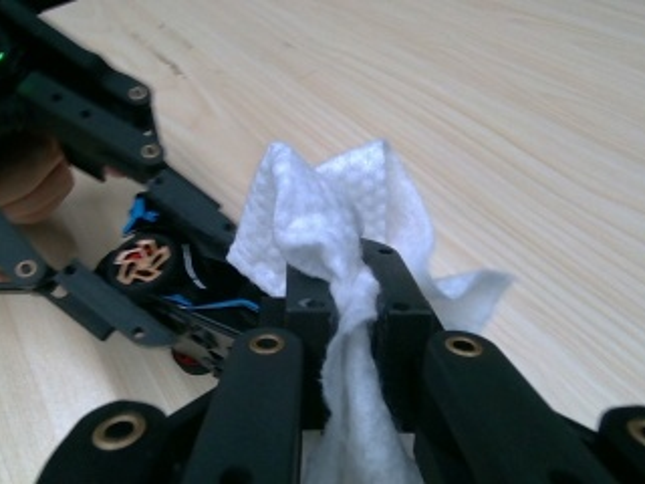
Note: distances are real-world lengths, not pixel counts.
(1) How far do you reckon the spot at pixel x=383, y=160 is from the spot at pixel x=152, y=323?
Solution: 8.3 centimetres
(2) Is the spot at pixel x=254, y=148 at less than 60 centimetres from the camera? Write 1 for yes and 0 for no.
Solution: 1
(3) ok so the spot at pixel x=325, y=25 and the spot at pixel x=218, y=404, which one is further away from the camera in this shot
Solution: the spot at pixel x=325, y=25
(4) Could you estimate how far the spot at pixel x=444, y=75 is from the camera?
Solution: 29.7 centimetres
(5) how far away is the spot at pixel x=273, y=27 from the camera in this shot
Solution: 35.4 centimetres
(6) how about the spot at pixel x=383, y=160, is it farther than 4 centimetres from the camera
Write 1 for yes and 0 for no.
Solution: 1
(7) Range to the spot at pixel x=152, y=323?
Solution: 12.6 centimetres
